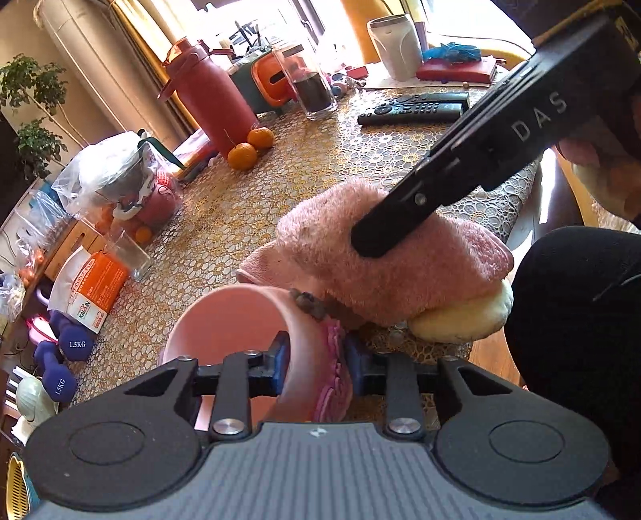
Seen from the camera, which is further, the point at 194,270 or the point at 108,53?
the point at 108,53

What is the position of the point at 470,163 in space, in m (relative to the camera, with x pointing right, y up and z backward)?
(0.050, 0.033, -0.084)

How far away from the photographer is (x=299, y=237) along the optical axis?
148 millimetres

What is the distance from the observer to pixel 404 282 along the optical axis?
5.66 inches

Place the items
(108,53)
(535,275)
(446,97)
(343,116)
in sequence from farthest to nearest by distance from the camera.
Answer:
1. (108,53)
2. (343,116)
3. (446,97)
4. (535,275)

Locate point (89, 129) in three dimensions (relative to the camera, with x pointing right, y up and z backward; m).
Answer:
(-1.307, 0.792, -1.214)

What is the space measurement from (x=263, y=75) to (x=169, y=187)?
12.18 inches

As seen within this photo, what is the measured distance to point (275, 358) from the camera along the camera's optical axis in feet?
0.345

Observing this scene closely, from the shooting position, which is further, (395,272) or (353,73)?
(353,73)

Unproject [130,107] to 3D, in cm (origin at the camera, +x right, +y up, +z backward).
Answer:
(-102.7, 87.8, -124.6)

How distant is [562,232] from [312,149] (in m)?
0.369

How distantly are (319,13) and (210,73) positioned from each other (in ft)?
8.585

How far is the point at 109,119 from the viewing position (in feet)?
4.158

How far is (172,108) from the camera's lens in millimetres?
1320

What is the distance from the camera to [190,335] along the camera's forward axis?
0.166 m

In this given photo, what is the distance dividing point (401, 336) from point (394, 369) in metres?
0.129

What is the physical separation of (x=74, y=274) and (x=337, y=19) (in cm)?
291.0

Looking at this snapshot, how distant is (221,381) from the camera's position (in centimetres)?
8.0

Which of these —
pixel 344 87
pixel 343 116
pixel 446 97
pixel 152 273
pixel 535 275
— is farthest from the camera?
pixel 344 87

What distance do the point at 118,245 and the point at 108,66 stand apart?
1464 mm

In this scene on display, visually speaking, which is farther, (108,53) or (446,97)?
(108,53)

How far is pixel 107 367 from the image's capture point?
1.093 ft

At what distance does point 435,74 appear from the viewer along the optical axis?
17.15 inches
